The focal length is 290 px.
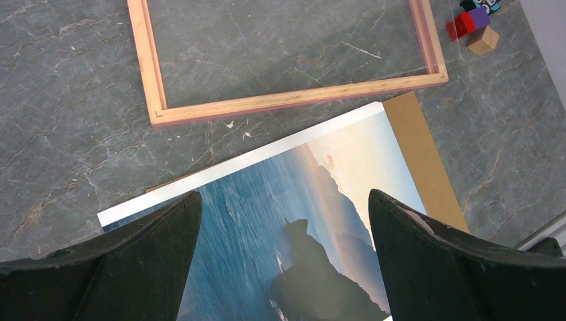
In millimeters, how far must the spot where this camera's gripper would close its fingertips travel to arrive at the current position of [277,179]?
226

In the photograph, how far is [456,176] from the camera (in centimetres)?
45.7

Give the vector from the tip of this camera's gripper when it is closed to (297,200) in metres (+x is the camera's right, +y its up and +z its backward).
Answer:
(0.015, -0.033, -0.229)

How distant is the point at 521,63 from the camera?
1.725 ft

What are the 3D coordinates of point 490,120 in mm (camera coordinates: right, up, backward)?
(347, 70, -490)

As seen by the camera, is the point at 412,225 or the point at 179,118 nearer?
the point at 412,225

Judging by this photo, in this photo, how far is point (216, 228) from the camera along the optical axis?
1.141 feet

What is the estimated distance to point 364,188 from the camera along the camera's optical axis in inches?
16.01

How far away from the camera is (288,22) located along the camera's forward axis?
0.406 m

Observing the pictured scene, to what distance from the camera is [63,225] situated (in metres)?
0.309

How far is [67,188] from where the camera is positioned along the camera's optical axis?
31.4 centimetres

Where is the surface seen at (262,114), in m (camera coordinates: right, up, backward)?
(-0.033, 0.063, -0.383)

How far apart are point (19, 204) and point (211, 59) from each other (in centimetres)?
26.6

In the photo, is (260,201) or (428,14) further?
(428,14)

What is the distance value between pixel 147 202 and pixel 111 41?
197mm

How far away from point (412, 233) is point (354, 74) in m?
0.369

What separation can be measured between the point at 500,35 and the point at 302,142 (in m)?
0.441

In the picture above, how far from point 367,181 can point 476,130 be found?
229mm

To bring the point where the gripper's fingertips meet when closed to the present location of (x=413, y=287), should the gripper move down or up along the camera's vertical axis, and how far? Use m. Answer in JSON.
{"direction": "down", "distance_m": 0.024}

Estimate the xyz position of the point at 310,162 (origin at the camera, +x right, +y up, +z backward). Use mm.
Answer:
(31, -1, -389)

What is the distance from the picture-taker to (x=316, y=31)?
1.367 feet

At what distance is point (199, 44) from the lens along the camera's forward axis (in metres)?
0.369

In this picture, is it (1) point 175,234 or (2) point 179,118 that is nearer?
(1) point 175,234

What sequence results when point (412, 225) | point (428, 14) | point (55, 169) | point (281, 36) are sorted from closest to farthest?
1. point (412, 225)
2. point (55, 169)
3. point (281, 36)
4. point (428, 14)

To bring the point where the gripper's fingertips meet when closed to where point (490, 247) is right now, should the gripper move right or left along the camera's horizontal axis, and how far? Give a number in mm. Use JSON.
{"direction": "right", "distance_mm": 57}

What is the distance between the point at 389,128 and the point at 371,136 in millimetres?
34

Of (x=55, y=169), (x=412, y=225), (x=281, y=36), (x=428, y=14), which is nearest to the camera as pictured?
(x=412, y=225)
